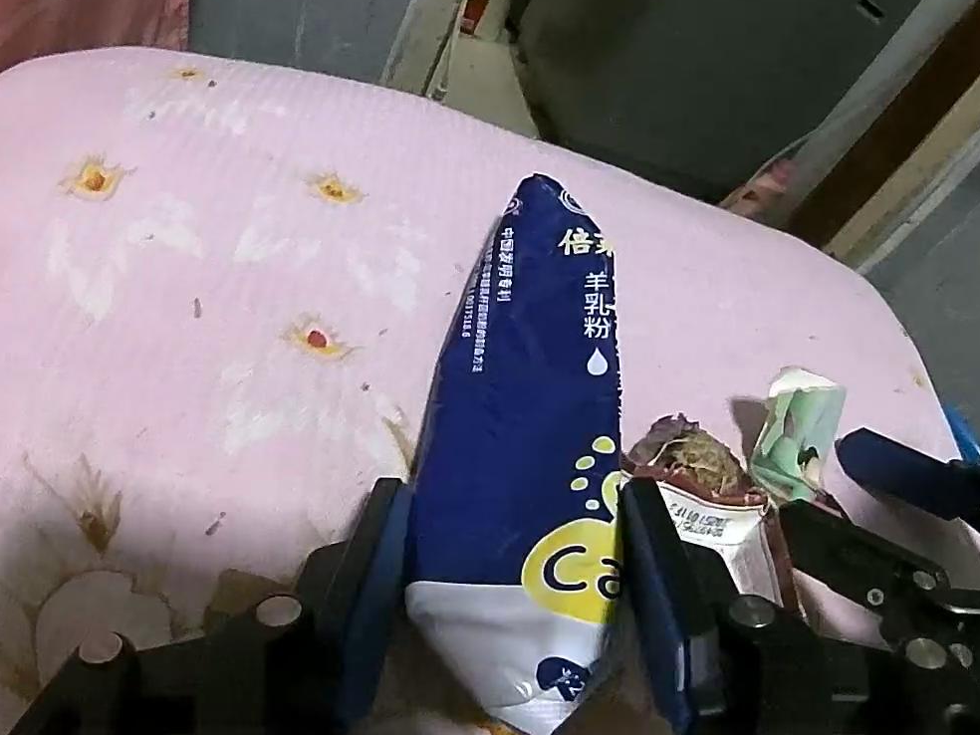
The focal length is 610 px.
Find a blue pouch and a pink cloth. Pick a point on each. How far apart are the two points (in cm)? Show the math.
Blue pouch: at (514, 569), depth: about 10.6 cm
Pink cloth: at (116, 348), depth: about 11.2 cm
Difference in the image plane: about 9.4 cm
Depth difference = 11.2 - 10.6 = 0.6 cm
Total distance = sqrt(difference in the image plane^2 + depth difference^2) = sqrt(9.4^2 + 0.6^2) = 9.4 cm
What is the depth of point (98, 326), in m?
0.112
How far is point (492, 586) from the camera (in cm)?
10.4
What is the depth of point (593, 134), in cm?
109.0
